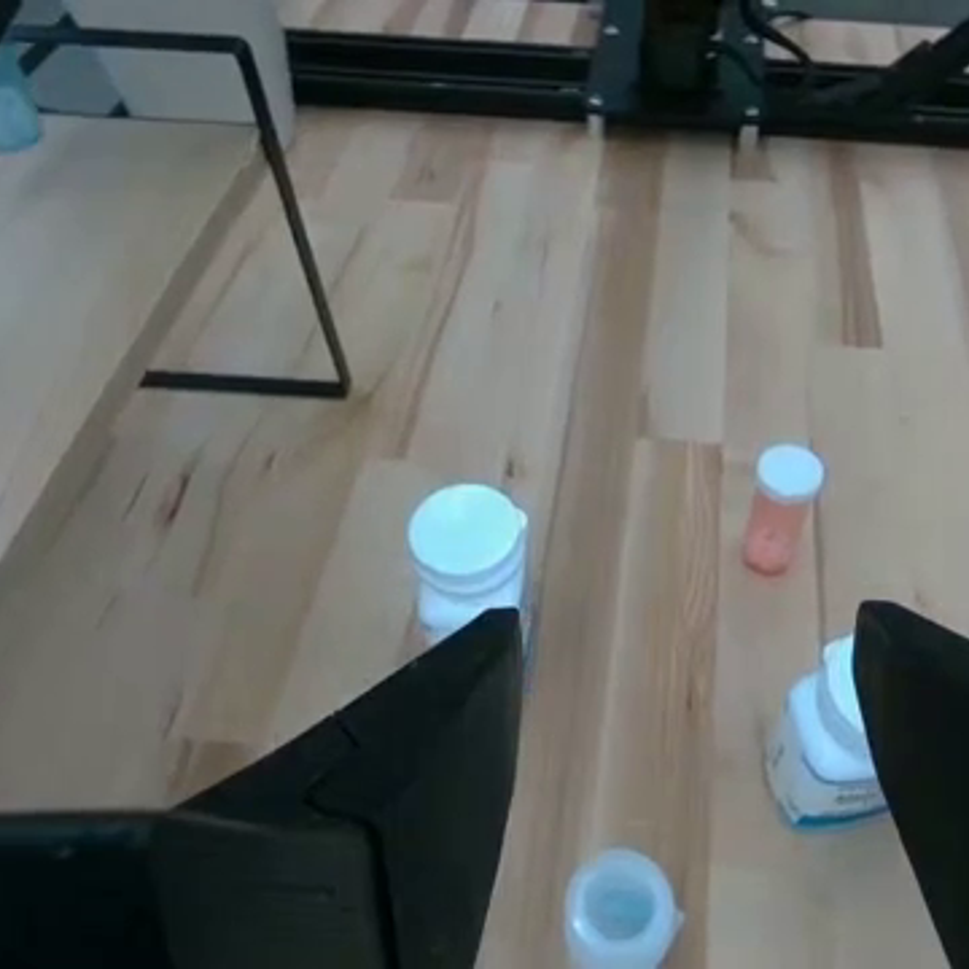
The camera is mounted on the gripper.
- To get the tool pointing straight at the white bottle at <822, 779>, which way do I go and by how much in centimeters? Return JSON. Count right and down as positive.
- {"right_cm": 6.0, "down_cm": 12.8}
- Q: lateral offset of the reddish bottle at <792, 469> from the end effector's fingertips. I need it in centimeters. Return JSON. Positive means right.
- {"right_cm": 6.4}
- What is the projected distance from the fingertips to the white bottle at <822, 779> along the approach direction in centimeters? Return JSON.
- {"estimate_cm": 13.8}
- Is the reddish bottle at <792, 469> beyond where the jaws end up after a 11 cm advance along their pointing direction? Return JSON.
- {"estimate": true}
